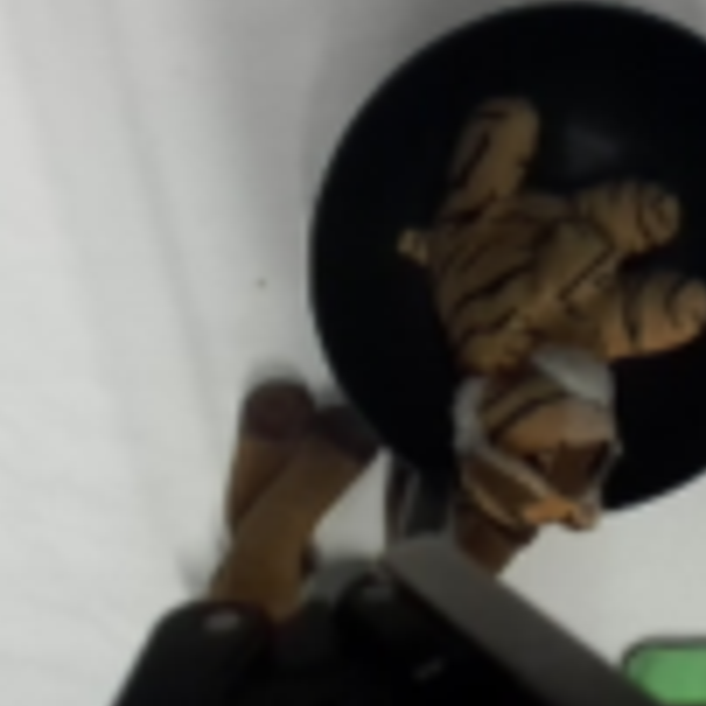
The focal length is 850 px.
please estimate depth for the tiger seen at 562,304
Use a full sentence.
Answer: The camera sees the tiger seen at 562,304 at a depth of 10.3 inches.
is point 415,234 closer than 5 inches to the camera
Reply YES or NO.
Answer: NO.
what is distance of point 66,499 to the camera
Use a full sentence.
Answer: As far as I can tell, point 66,499 is 15.3 inches from the camera.
From this vantage point, how far off is point 311,157? Tell me briefly.
Answer: The distance from the camera to point 311,157 is 13.3 inches.
